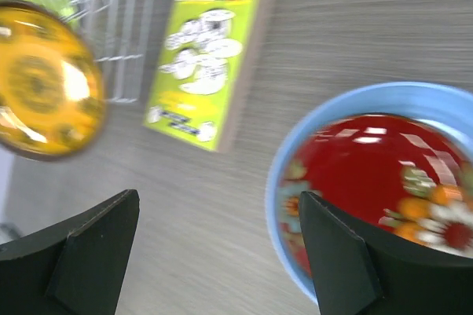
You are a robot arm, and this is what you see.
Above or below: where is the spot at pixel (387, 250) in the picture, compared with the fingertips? Below.
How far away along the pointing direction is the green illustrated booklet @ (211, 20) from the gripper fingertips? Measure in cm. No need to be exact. ~26 cm.
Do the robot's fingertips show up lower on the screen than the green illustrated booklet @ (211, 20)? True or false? True.
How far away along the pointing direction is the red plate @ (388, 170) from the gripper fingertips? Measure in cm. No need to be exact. ~7 cm.
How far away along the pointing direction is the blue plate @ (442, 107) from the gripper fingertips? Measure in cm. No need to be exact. ~9 cm.
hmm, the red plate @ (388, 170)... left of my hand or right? Right.
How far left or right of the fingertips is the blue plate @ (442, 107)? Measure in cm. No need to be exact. 16 cm to the right.
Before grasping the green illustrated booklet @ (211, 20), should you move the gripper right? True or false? False.
